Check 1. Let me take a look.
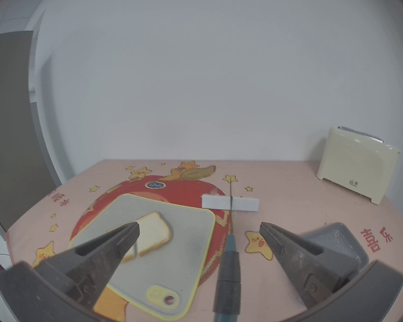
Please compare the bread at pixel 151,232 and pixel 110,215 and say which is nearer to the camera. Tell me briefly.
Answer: the bread at pixel 151,232
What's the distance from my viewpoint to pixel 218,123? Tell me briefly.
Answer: Looks like 43.1 cm.
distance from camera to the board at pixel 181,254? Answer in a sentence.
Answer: I'd estimate 16.9 cm.
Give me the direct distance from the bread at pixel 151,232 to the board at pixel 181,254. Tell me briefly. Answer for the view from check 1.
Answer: About 7.1 cm, straight-line.
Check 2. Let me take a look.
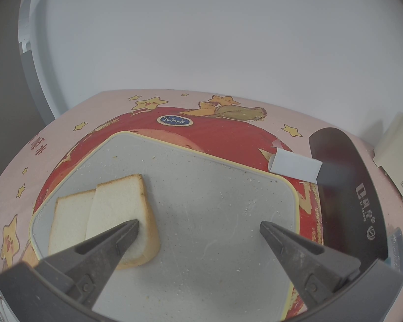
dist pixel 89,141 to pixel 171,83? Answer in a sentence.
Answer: My estimate is 27.2 cm.
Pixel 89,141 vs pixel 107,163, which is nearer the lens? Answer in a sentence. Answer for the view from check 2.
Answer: It's pixel 107,163.
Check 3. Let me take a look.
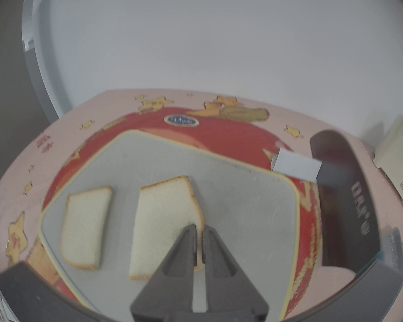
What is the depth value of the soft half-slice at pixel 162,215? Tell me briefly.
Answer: About 9.6 cm from the camera.
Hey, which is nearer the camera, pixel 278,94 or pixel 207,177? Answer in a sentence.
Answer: That's pixel 207,177.
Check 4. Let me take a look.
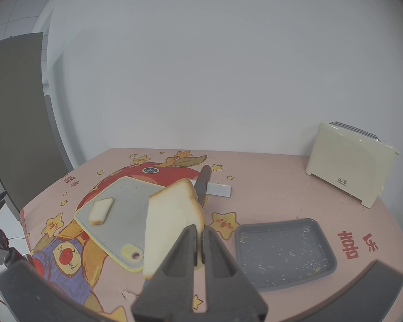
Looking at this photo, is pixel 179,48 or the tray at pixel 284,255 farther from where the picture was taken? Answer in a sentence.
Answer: Pixel 179,48 is the more distant one.
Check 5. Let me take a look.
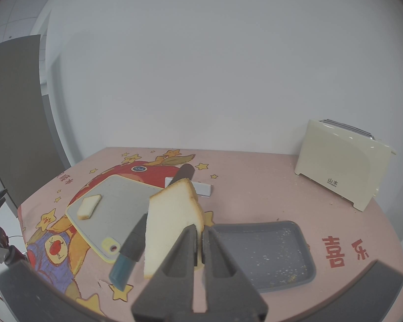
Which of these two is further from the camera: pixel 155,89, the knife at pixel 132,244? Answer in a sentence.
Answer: Pixel 155,89 is deeper.
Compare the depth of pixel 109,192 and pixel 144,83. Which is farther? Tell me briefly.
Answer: Pixel 144,83, by depth.
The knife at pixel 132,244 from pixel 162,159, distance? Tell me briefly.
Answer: Close to 36.6 cm.
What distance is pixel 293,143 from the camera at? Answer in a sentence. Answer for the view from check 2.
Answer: It's 17.9 cm away.
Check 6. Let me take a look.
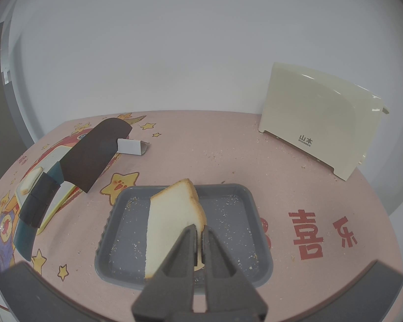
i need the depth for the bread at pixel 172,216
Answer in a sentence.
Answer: It's about 9.6 cm away.
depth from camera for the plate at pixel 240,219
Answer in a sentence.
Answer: The camera is 12.6 cm from the plate at pixel 240,219.
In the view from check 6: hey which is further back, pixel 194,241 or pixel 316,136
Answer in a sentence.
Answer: That would be pixel 316,136.
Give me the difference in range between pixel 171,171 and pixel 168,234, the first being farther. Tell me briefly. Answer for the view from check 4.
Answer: Around 31.0 cm, I think.
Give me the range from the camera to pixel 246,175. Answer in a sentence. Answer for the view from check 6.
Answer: It's roughly 17.9 cm from the lens.
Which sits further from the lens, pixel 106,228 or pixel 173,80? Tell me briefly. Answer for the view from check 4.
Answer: Pixel 173,80.
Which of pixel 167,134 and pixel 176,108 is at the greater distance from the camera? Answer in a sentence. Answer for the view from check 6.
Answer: The more distant is pixel 176,108.
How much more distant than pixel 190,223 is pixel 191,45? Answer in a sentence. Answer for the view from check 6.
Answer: Pixel 191,45 is 19.8 cm farther back.
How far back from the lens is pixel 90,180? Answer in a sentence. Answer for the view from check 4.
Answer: It's roughly 37.7 cm from the lens.
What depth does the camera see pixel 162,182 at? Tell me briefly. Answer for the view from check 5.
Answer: About 33.7 cm.
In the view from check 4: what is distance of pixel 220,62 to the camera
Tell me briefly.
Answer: About 36.4 cm from the camera.
